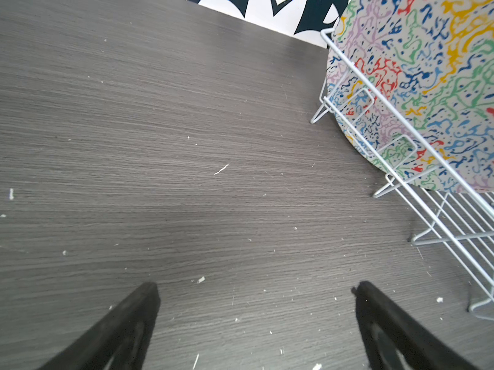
Operator: What left/right and up/down correction puts the squiggle plate at (450,96) dead ahead of the jaws? Give it in inches. Return JSON. Positive means left and down.
Robot: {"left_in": -8.9, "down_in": -2.3}
Operator: Along the gripper's pointing direction, would the squiggle plate at (450,96) lie beyond a 12 in advance? Return JSON.
Robot: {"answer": false}
